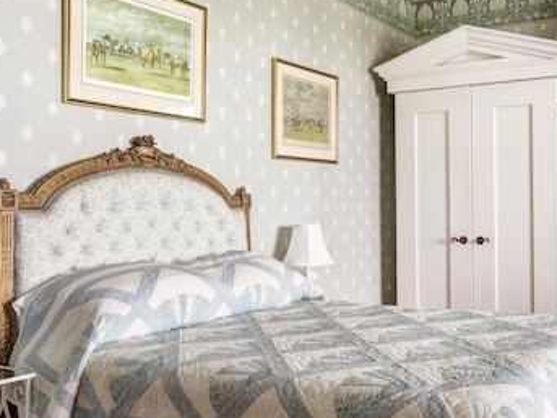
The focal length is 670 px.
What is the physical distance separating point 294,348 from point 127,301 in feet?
2.09

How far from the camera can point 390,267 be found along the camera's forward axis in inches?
199

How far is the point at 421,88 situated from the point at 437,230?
39.1 inches

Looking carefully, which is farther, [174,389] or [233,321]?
[233,321]

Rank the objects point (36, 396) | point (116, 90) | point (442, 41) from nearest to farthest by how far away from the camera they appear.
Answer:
point (36, 396) < point (116, 90) < point (442, 41)

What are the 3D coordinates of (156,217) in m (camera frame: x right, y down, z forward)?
(-0.55, 0.04, 3.17)

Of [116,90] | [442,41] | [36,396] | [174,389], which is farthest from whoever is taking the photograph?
[442,41]

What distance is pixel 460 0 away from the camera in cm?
507

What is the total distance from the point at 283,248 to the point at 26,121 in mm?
1703

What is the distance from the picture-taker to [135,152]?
3.12 metres

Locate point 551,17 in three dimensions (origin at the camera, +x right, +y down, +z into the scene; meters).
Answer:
(1.95, -1.38, 4.67)

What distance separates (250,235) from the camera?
3.77 m

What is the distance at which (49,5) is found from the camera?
286cm

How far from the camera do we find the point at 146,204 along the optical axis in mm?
3140

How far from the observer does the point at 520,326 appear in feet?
8.03

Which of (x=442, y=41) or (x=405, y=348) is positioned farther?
(x=442, y=41)

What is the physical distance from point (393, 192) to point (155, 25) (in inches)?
96.8

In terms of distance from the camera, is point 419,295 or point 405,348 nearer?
point 405,348

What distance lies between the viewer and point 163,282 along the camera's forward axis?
2610 mm

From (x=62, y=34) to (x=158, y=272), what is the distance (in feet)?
3.48

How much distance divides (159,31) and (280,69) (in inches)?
36.1

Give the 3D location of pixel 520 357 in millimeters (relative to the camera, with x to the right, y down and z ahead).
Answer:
(724, 443, 1933)

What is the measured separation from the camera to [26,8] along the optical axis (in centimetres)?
278
